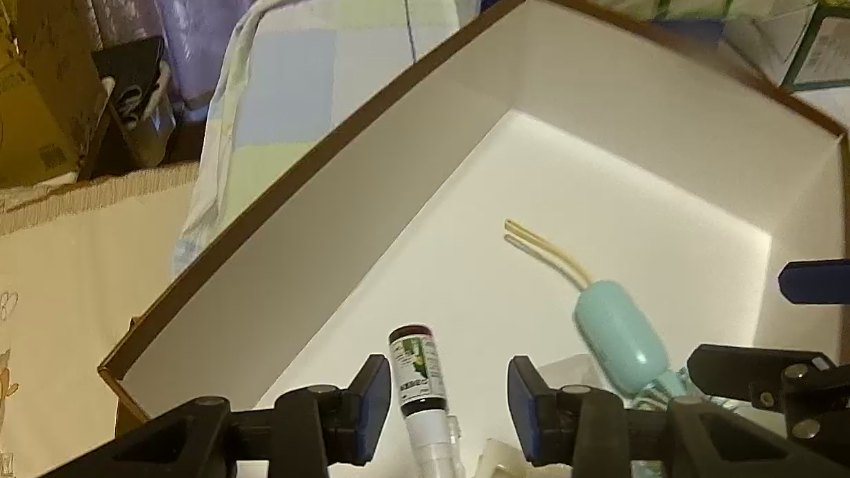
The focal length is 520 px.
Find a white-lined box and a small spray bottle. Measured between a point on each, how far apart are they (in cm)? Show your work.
White-lined box: pixel (353, 217), depth ≈ 26.2 cm
Small spray bottle: pixel (424, 410), depth ≈ 24.0 cm
Offset across the image ≈ 10.1 cm
Depth offset = 26.2 - 24.0 = 2.2 cm
Distance = √(offset across the image² + depth offset²) = √(10.1² + 2.2²) = 10.3 cm
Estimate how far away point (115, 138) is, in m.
1.017
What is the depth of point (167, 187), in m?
0.694
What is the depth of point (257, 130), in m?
0.383
